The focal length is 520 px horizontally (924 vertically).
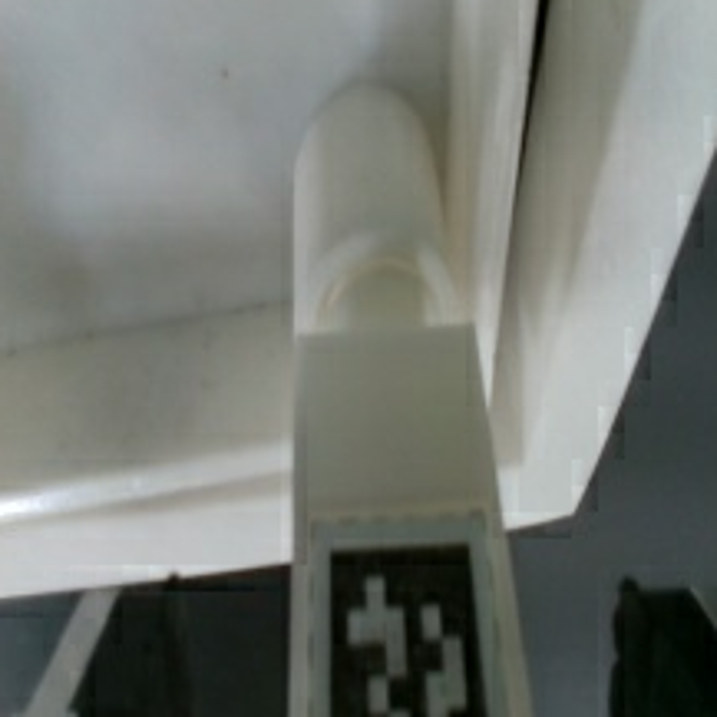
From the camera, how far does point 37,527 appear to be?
0.133 metres

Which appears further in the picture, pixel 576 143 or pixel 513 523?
pixel 513 523

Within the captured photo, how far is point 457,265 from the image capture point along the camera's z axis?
0.403 feet

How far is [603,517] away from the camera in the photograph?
0.214m

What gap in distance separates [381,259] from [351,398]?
2.9cm

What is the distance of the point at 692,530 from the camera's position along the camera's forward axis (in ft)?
0.739

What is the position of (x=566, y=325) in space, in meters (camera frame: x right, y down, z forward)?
(0.045, -0.004, 0.112)

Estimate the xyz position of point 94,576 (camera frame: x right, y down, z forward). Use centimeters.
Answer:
(-7.1, 3.3, 14.3)

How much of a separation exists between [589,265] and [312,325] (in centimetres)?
5.6

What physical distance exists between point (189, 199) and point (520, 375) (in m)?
0.086

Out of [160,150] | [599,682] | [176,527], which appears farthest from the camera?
[599,682]

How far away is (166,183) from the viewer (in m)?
0.120

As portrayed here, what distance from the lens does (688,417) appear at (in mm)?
185

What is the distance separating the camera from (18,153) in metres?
0.115

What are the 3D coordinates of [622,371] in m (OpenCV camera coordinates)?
(0.061, 0.002, 0.120)

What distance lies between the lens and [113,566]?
142 millimetres

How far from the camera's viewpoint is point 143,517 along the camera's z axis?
13.4 centimetres

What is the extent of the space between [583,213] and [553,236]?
1.3 centimetres

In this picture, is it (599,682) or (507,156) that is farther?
(599,682)

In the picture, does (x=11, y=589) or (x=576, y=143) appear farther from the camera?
(x=11, y=589)

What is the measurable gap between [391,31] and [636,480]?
0.153 m

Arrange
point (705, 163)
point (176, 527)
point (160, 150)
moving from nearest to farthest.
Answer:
point (705, 163)
point (160, 150)
point (176, 527)

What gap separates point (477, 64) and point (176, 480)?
0.088 meters
